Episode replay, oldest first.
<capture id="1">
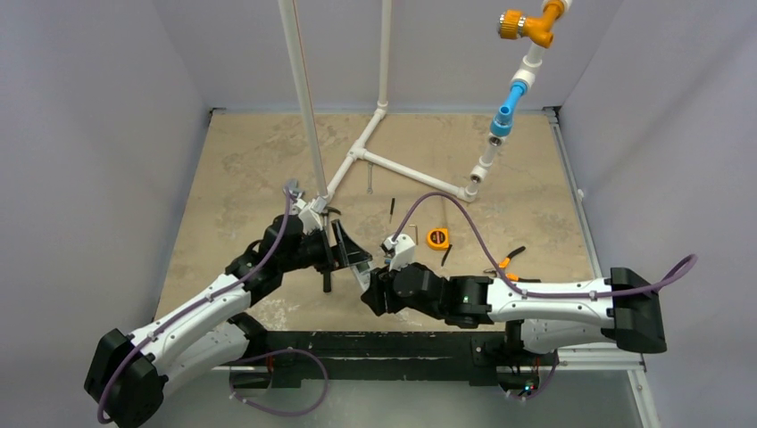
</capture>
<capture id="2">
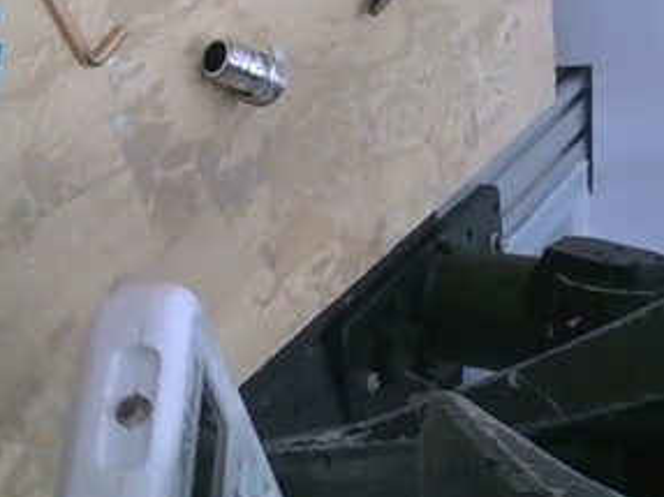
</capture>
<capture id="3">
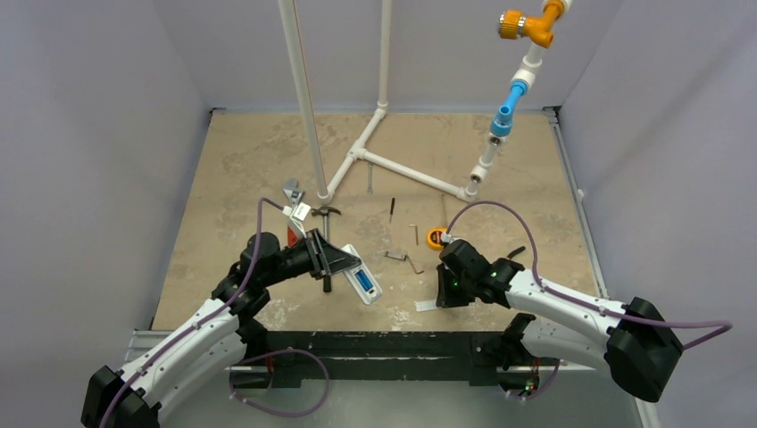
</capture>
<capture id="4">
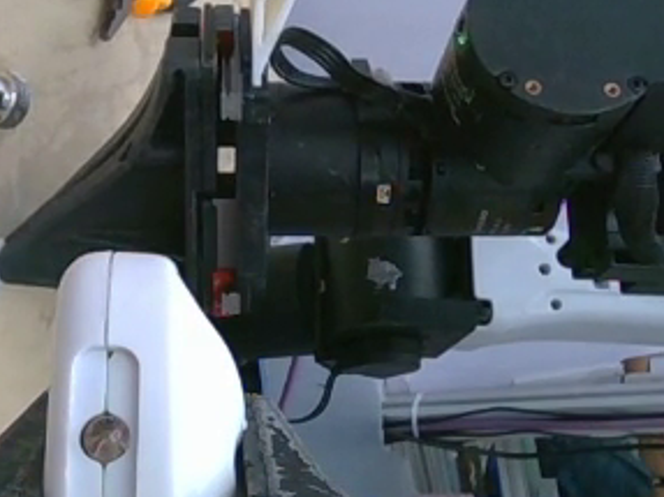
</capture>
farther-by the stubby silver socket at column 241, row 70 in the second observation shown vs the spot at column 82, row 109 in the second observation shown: 1.9 inches
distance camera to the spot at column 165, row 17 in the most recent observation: 21.7 inches
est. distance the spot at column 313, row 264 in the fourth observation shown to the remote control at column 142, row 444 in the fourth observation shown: 16.0 inches
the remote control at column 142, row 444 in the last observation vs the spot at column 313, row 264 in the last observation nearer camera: The remote control at column 142, row 444 in the last observation
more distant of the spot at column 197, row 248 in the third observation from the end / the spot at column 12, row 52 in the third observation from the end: The spot at column 197, row 248 in the third observation from the end
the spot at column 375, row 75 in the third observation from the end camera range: 19.0 inches
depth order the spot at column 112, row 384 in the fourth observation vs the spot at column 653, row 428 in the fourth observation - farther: The spot at column 653, row 428 in the fourth observation
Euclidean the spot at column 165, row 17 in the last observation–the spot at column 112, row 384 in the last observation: 18.8 inches
